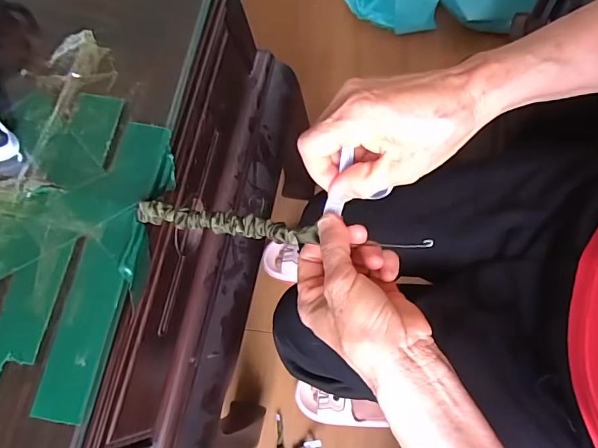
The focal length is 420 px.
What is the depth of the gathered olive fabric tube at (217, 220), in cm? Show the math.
Opposite edges: (136, 210), (319, 237)
Physical size ≈ 14.4 cm
Size in pixels = √((319 - 136)² + (237 - 210)²) = 185 px
Depth = focal length · physical size / size in pixels = 420 · 14.4 / 185 = 32.7 cm
